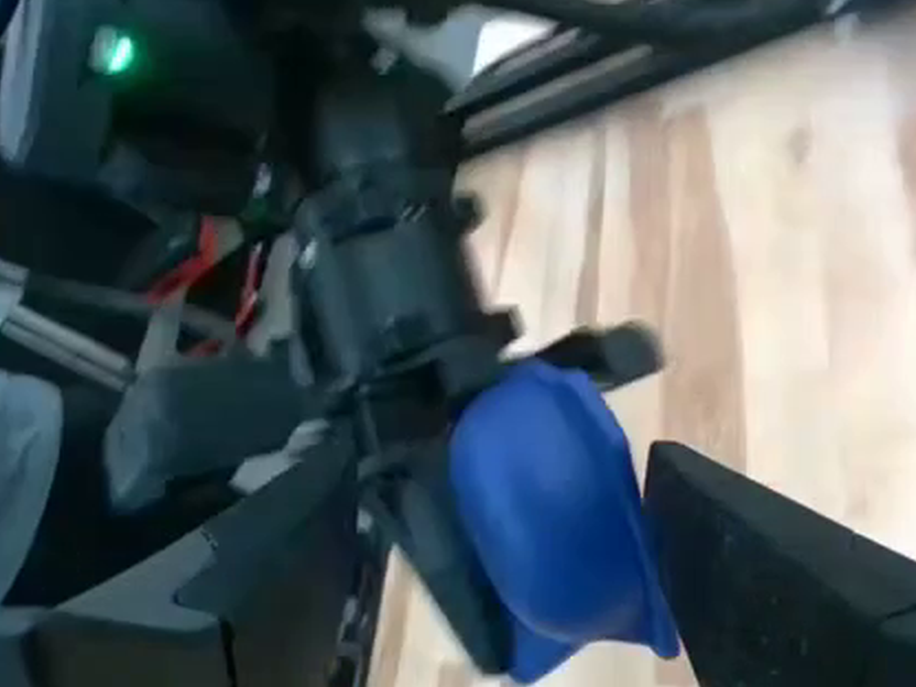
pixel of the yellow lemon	yellow lemon not visible
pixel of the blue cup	551,511
